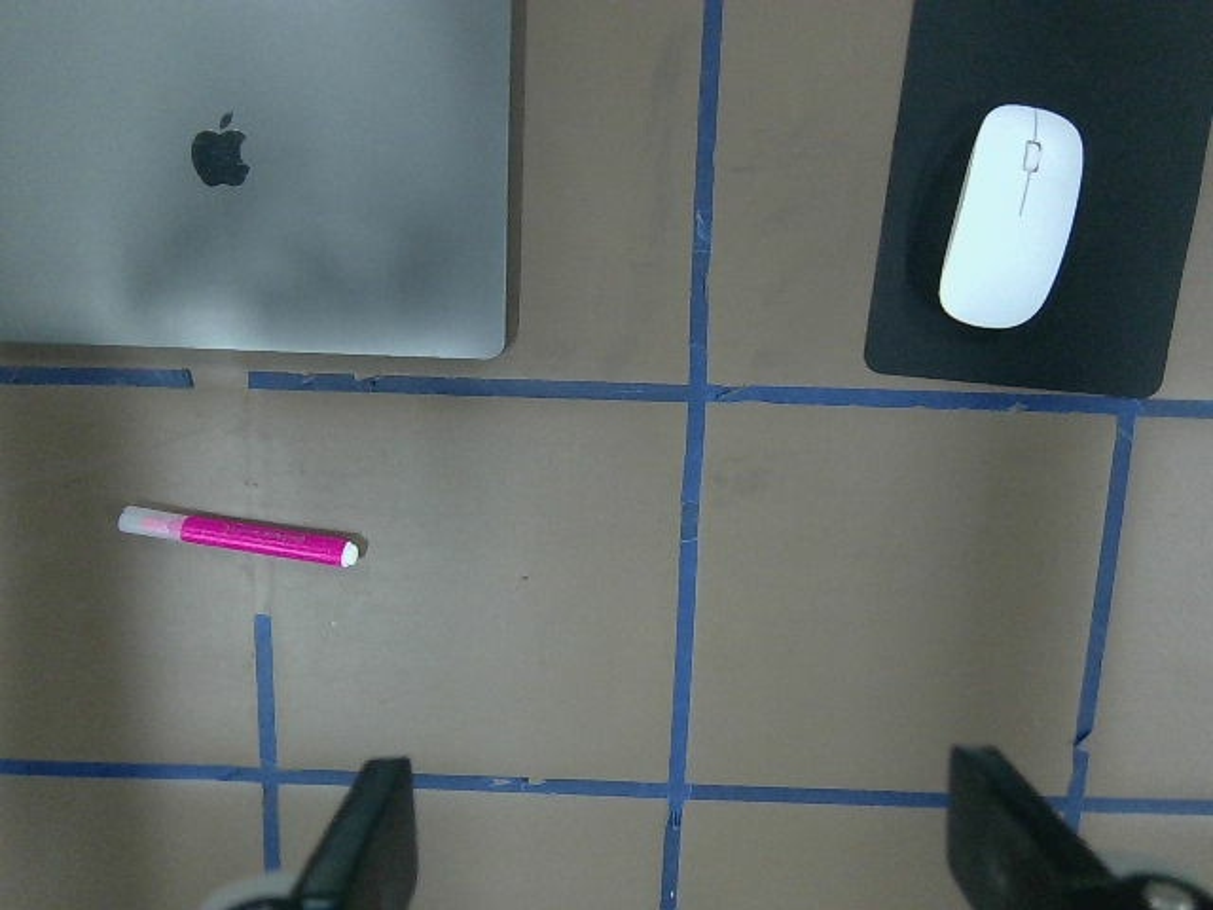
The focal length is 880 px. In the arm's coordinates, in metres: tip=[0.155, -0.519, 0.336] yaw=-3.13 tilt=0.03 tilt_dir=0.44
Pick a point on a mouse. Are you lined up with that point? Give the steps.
Mouse: pixel (1013, 222)
Where the gripper would land: (651, 493)
Error right in the image ≈ 0.186 m
Error up in the image ≈ 0.142 m
Image right, in the arm's axes = (cos(yaw), sin(yaw)) = (cos(-3.13), sin(-3.13)) = (-1.000, -0.012)
Image up, in the arm's axes = (-sin(yaw), cos(yaw)) = (0.012, -1.000)
Move = error right * image right + error up * image up = 0.186 * (-1.000, -0.012) + 0.142 * (0.012, -1.000) = (-0.184, -0.144) m
New position = tip + move = (0.155, -0.519) + (-0.184, -0.144) = (-0.029, -0.663) m
Distance to move = sqrt((-0.184)^2 + (-0.144)^2) = 0.234 m
Lined up (within 0.02 m)? 0.234 >= 0.02, so no
